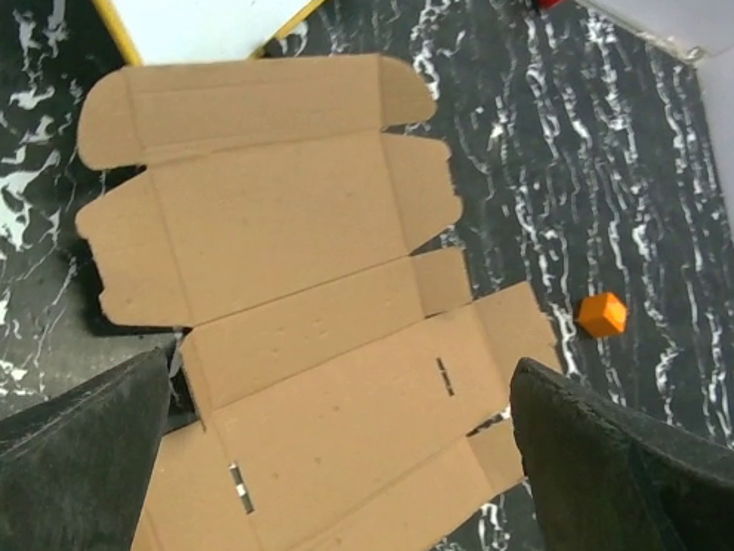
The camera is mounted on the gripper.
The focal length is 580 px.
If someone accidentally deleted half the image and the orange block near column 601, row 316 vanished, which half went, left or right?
right
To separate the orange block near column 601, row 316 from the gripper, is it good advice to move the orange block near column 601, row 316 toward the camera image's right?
yes
